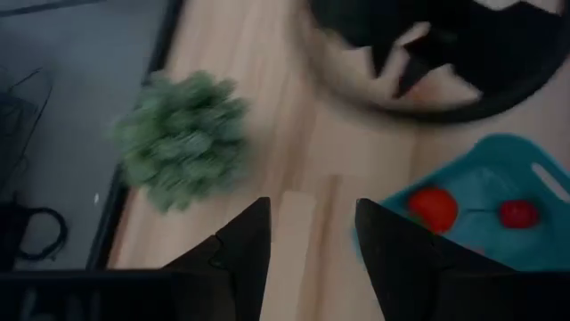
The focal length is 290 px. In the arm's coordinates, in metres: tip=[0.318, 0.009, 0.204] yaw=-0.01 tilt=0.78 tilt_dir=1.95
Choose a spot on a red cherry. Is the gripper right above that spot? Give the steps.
Red cherry: pixel (517, 210)
Spot straight below the gripper: (368, 249)
Error right in the image ≈ 0.126 m
Error up in the image ≈ 0.026 m
Image right, in the arm's axes = (cos(yaw), sin(yaw)) = (cos(-0.01), sin(-0.01)) = (1.000, -0.010)
Image up, in the arm's axes = (-sin(yaw), cos(yaw)) = (0.010, 1.000)
Move = error right × image right + error up × image up = 0.126 × (1.000, -0.010) + 0.026 × (0.010, 1.000) = (0.126, 0.025) m
Target = tip + move = (0.318, 0.009) + (0.126, 0.025) = (0.444, 0.034) m
Distance to move = √(0.126² + 0.025²) = 0.128 m
Lined up (within 0.02 m)? 0.128 ≥ 0.02, so no
